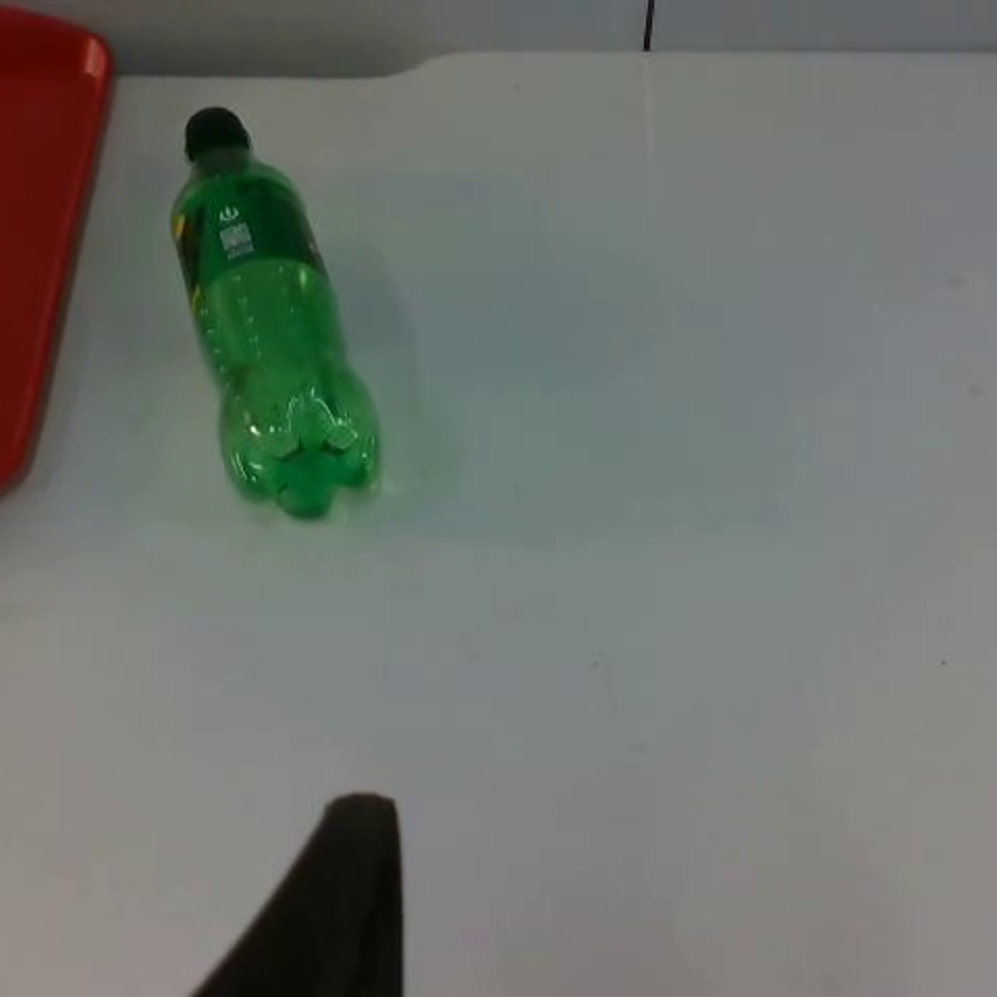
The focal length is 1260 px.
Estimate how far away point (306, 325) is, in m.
0.506
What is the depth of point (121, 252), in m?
0.612
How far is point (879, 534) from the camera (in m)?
0.496
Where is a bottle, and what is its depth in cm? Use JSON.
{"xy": [298, 426], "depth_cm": 47.5}
